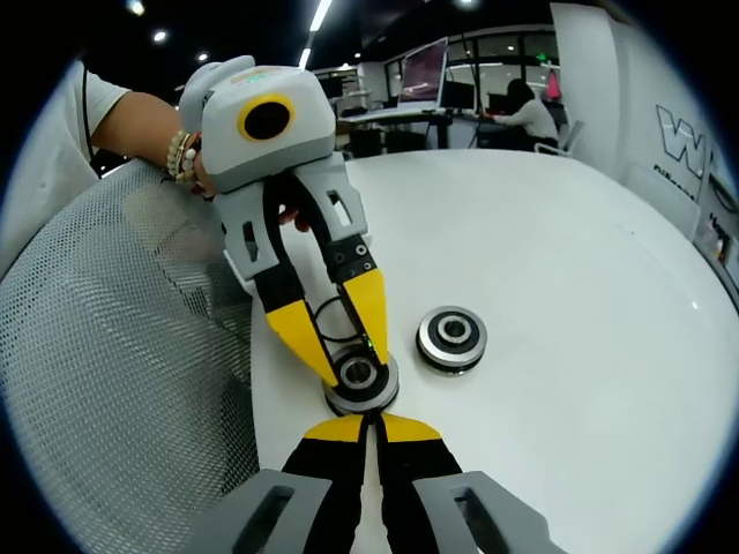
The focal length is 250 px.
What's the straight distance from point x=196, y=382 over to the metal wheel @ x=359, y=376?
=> The direct distance between point x=196, y=382 and the metal wheel @ x=359, y=376 works out to 0.117 meters.
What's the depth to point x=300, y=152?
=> From the lens, point x=300, y=152 is about 0.117 meters away.
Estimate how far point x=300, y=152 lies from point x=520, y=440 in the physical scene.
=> The 3D distance between point x=520, y=440 and point x=300, y=152 comes to 0.202 meters.
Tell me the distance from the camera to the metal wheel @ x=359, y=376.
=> The camera depth at the metal wheel @ x=359, y=376 is 0.123 meters.
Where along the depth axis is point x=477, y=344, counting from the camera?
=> The distance from the camera to point x=477, y=344 is 0.128 meters.
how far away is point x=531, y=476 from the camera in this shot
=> Seen from the camera, point x=531, y=476 lies at a depth of 0.082 meters.
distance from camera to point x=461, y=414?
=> The distance from the camera to point x=461, y=414 is 0.118 meters.
